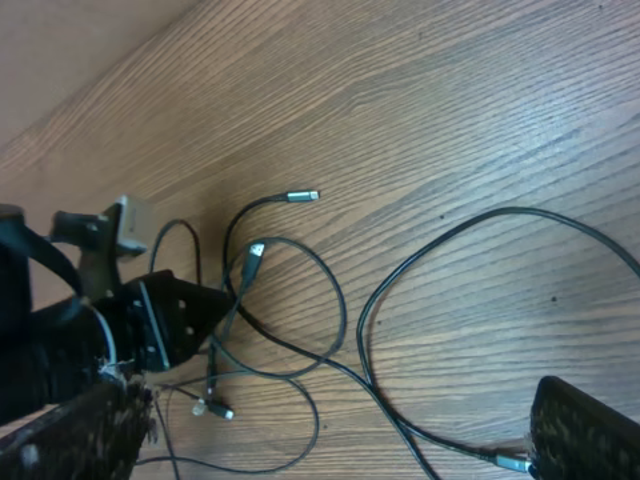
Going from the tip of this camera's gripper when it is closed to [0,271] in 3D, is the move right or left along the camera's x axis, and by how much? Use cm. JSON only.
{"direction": "left", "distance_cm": 16.7}

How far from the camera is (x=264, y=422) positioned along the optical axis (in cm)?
44.1

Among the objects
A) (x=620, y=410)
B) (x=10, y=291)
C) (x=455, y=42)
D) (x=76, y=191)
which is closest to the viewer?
(x=10, y=291)

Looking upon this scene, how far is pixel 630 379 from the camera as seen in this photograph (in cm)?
28.3

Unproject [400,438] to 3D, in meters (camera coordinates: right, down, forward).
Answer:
(0.070, 0.171, 0.369)

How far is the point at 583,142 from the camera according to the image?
288 millimetres

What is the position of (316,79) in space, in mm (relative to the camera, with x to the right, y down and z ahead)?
(-3, -144, 388)

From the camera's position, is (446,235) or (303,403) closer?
(446,235)

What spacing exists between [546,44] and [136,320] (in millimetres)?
345

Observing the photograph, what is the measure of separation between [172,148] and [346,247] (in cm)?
23.3

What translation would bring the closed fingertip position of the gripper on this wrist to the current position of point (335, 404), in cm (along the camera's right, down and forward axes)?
(0.9, 11.7, 30.4)

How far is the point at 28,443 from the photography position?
66 mm

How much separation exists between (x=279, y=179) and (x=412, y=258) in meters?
0.157

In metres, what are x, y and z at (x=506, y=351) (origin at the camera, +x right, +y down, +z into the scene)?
(0.142, 0.085, 0.322)

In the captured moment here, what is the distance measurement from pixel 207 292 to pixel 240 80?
0.211 m

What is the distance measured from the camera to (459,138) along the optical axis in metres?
0.329

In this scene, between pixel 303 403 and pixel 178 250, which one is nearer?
pixel 303 403

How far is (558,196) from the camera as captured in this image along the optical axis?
0.977 ft

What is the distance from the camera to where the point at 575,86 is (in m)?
0.288

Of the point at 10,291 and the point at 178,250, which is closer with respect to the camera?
the point at 10,291

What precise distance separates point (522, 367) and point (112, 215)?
323 mm

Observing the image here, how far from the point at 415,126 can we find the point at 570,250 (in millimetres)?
150

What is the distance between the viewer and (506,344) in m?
0.322

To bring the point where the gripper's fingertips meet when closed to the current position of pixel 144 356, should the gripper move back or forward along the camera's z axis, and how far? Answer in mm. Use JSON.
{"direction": "forward", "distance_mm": 211}

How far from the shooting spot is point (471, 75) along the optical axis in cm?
32.2

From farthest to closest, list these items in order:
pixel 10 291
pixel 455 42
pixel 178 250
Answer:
pixel 178 250 > pixel 455 42 > pixel 10 291

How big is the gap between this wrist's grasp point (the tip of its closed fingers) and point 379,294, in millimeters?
248
